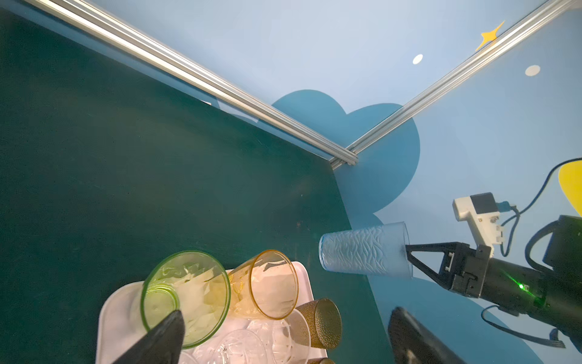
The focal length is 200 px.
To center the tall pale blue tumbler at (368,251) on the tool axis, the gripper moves 13.8 cm right and 14.7 cm down.
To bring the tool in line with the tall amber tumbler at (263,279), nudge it left.
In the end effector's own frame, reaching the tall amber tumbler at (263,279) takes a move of 3.3 cm left, 14.2 cm down and 14.3 cm forward.
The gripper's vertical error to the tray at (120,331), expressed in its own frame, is 16.5 cm down.
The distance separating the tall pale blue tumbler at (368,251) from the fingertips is 28.7 cm.
